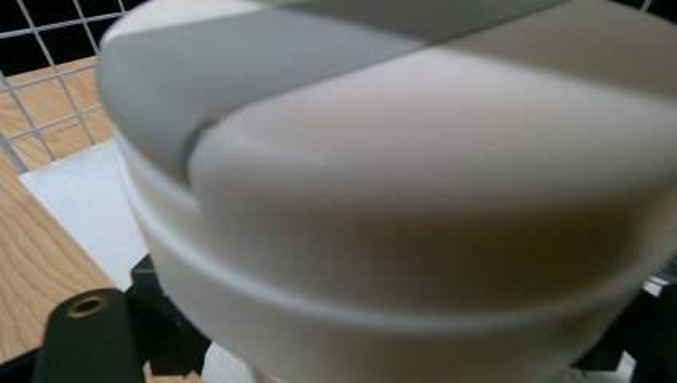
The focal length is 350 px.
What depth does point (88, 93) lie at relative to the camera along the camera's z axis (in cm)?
32.5

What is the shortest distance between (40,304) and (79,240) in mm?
31

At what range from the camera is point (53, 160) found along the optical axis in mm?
223

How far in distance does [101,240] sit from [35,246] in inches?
1.92

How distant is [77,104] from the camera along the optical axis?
0.31 metres

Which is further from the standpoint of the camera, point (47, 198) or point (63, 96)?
point (63, 96)

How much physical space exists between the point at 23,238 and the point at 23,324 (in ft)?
0.20

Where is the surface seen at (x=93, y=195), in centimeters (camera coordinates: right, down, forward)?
(-13.7, 0.2, 19.4)

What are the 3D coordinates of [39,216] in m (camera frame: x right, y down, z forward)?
(-0.175, 0.014, 0.202)

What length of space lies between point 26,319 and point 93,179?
0.08 m

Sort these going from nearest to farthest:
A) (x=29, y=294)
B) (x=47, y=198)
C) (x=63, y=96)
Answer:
(x=29, y=294) < (x=47, y=198) < (x=63, y=96)

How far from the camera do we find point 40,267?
0.17 meters

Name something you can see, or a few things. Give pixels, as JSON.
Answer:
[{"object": "white-and-grey round container", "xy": [399, 198]}]

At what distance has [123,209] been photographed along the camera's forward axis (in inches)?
7.31

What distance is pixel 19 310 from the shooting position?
0.511ft

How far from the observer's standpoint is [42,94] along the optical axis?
0.32 m

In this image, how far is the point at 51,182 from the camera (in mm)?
202
